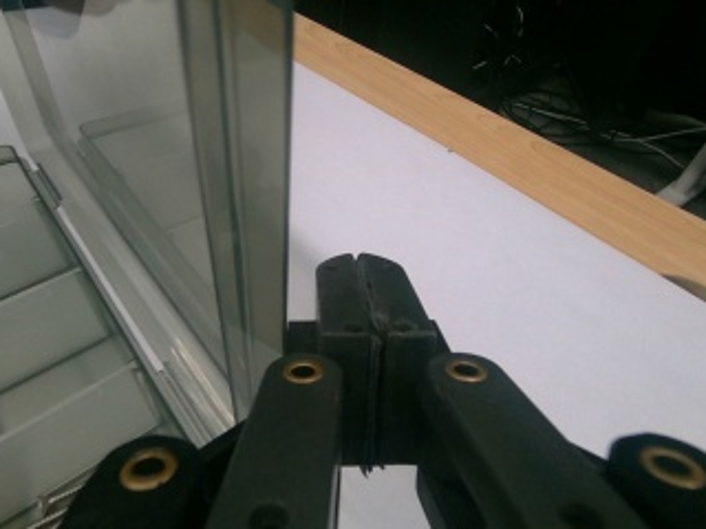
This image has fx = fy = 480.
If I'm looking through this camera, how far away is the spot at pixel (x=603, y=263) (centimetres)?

around 26cm

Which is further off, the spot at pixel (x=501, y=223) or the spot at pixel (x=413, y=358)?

the spot at pixel (x=501, y=223)

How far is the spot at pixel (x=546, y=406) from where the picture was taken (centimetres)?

around 20cm

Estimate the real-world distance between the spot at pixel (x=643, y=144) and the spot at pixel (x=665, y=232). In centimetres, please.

around 156cm

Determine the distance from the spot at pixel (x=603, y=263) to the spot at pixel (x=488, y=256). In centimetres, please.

around 6cm

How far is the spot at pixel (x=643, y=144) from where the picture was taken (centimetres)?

around 163cm

